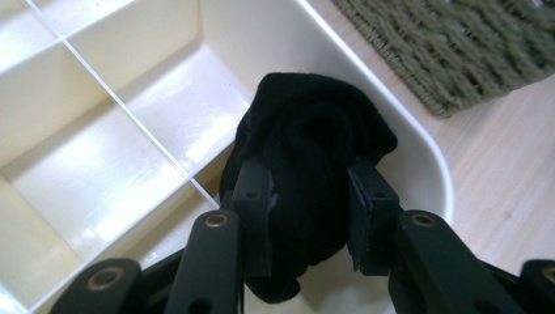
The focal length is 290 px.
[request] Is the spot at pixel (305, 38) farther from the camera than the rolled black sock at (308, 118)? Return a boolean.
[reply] True
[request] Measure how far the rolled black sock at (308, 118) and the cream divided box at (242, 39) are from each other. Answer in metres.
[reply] Somewhere around 0.071 metres.
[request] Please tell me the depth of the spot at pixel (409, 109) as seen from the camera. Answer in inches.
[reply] 7.2 inches from the camera.
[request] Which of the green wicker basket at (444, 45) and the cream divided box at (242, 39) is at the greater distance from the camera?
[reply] The green wicker basket, by depth.
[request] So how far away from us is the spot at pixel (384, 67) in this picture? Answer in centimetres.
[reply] Maybe 18.5 centimetres.
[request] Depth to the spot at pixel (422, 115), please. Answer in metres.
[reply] Its depth is about 0.185 metres.
